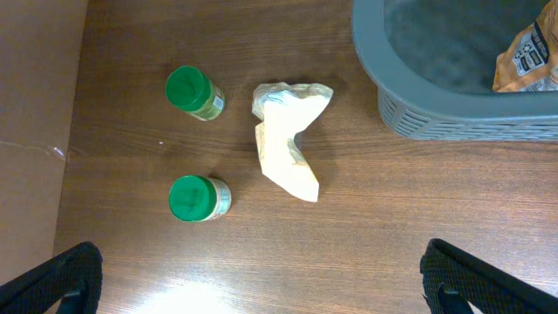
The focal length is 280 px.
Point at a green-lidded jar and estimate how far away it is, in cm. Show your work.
Position in the image: (193, 92)
Edges: (171, 75), (219, 114)
Apparent size = √((219 − 171)² + (114 − 75)²) = 62 px
Real size ≈ 9.6 cm
Distance from the camera = focal length × real size ÷ apparent size = 280 × 9.6 ÷ 62 = 43.4 cm
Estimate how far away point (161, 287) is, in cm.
47.9
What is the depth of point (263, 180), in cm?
46.5
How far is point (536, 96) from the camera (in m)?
0.157
